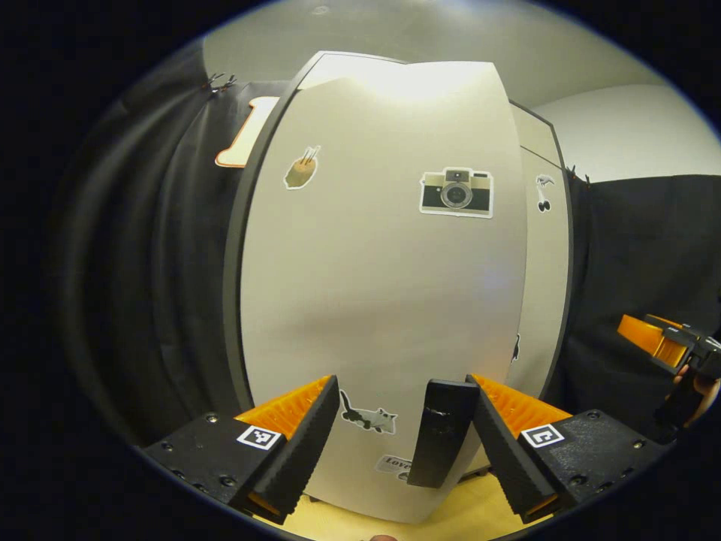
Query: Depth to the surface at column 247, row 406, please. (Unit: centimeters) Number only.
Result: 21.8
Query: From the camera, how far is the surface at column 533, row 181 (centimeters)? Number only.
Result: 29.4
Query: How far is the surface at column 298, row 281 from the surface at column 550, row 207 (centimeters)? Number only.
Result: 40.6
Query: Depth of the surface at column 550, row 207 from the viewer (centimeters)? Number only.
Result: 30.1
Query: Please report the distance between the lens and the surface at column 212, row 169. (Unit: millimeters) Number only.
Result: 531
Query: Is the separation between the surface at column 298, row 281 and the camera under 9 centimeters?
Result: No.
